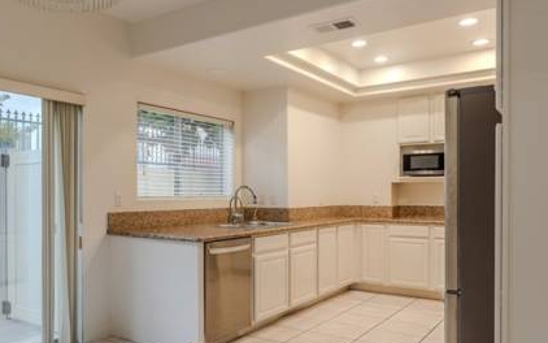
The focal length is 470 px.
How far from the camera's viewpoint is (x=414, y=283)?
18.5 feet

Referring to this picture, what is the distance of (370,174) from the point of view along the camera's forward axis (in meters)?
6.35

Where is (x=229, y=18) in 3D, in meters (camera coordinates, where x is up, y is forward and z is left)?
(1.18, 3.69, 0.37)

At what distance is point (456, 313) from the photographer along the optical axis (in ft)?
8.99

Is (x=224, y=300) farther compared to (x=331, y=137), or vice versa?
(x=331, y=137)

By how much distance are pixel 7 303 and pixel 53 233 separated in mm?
633

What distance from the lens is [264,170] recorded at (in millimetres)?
5536

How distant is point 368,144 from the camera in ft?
21.0

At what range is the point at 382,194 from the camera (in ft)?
20.5

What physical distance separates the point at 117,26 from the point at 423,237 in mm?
4024

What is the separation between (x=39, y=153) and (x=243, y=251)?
5.97ft

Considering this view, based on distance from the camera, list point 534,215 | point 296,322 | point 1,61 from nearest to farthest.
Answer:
1. point 534,215
2. point 1,61
3. point 296,322

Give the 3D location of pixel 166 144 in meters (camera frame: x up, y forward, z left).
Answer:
(0.27, 4.62, 1.10)

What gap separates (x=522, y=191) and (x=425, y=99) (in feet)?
14.8

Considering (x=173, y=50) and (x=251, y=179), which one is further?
(x=251, y=179)

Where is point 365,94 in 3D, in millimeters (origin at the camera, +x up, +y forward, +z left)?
(947, 6156, -1081)

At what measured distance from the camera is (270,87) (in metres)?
5.50

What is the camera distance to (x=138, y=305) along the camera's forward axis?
373cm

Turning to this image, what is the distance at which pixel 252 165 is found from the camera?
221 inches

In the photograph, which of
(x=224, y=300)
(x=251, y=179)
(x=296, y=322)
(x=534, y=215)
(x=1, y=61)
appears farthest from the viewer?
(x=251, y=179)

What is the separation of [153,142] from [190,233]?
1.09m

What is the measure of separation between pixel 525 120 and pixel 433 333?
10.0ft
